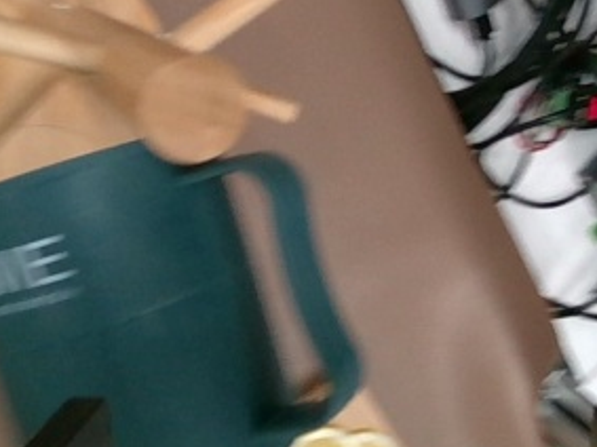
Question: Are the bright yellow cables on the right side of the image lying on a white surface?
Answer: The cables on the white surface at the right are mostly black rather than bright yellow.

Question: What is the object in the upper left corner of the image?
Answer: It is a light wooden stand or rack with rounded pegs projecting from it.

Question: depth from camera for the surface at (x=249, y=254)
Reply in plain English.
Answer: 22.2 cm from the camera.

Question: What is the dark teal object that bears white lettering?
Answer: It is a mug with a large curved handle.

